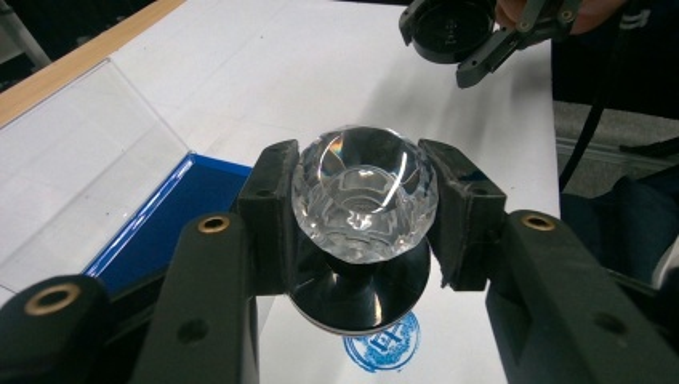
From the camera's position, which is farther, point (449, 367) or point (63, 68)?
point (63, 68)

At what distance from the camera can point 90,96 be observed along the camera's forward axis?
8.78 inches

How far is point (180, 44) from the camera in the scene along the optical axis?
43.0 centimetres

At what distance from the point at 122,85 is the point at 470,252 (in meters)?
0.253

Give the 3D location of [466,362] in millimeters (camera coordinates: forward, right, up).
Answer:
(184, 67, -90)

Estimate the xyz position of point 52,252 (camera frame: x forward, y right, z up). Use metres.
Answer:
(0.239, -0.200, -0.041)

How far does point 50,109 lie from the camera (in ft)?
0.747

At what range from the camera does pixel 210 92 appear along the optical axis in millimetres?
359

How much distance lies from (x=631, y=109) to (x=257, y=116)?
1.316 m

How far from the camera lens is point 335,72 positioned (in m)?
0.372

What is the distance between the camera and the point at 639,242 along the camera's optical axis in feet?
0.882

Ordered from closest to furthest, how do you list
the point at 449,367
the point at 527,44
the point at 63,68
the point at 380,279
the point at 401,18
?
the point at 380,279, the point at 449,367, the point at 527,44, the point at 401,18, the point at 63,68

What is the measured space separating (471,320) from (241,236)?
17.0 cm

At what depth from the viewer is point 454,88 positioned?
34.4 centimetres

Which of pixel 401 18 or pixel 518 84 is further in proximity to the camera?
pixel 518 84

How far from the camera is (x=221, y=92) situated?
1.173 ft

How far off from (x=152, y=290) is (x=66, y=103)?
21.7cm

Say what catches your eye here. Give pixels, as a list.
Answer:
- stamp [364,202]
